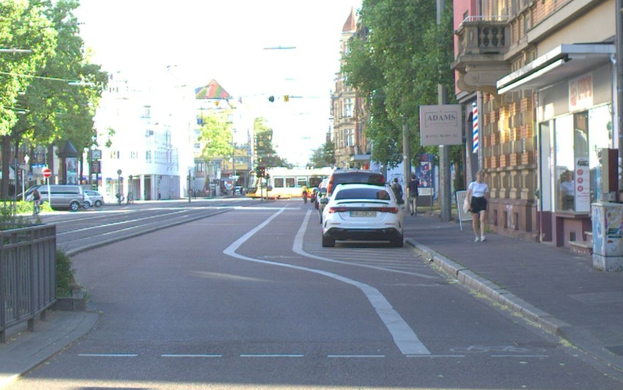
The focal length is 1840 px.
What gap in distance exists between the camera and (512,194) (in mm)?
49127

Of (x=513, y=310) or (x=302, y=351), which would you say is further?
(x=513, y=310)

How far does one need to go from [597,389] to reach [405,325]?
627 centimetres

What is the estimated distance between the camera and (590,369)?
14.5 m

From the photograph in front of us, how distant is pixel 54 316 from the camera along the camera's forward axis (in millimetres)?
19321

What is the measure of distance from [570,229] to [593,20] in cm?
540

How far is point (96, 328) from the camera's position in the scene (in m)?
18.2

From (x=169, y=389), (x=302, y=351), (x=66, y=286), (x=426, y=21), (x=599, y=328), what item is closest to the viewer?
(x=169, y=389)

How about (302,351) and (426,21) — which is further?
(426,21)

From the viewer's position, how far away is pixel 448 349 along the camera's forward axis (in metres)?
16.4

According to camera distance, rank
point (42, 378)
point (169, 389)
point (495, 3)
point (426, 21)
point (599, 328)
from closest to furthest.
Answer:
point (169, 389), point (42, 378), point (599, 328), point (495, 3), point (426, 21)

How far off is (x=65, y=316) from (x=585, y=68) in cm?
1577

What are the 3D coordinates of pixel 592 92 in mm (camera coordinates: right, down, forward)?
(5204, -1894, 33909)

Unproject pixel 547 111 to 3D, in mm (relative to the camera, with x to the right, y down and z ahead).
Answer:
(5414, -1897, 41987)

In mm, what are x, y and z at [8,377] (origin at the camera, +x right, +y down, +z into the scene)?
(-2235, 1335, 13585)

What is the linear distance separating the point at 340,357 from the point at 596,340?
2.80 m

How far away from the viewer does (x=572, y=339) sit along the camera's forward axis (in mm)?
17513

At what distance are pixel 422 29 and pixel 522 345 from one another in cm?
5224

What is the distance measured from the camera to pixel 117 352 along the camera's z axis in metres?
15.9

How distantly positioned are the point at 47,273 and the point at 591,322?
5476 mm

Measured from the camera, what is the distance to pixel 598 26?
3287cm

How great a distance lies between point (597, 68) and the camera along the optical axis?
108ft

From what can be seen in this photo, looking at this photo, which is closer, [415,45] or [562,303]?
[562,303]
